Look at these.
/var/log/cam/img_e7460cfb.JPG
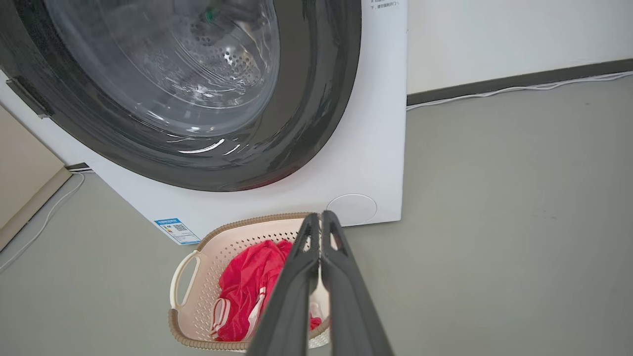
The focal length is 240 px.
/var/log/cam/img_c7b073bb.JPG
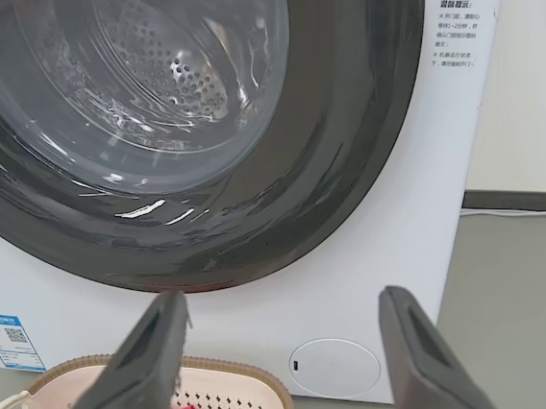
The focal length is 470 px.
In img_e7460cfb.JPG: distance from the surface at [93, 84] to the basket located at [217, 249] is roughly 36.4 centimeters
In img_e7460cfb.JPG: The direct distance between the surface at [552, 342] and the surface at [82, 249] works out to 135.2 centimeters.
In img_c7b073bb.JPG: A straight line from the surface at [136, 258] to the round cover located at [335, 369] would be 27.6 centimeters long.
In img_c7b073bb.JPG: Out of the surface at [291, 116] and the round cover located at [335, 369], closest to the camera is the surface at [291, 116].
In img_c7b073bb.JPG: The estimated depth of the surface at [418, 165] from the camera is 42.2 centimeters.
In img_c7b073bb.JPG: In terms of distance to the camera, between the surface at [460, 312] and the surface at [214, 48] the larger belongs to the surface at [460, 312].
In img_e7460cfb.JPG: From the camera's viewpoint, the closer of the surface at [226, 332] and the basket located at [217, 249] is the surface at [226, 332].
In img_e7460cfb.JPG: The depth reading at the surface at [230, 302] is 49.1 centimeters.
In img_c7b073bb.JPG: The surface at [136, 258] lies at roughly 49.2 centimeters from the camera.
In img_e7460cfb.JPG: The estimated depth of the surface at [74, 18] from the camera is 31.9 centimeters.
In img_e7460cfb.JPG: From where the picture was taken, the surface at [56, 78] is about 34.4 centimeters away.
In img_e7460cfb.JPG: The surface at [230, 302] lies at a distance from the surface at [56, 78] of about 47.5 centimeters.
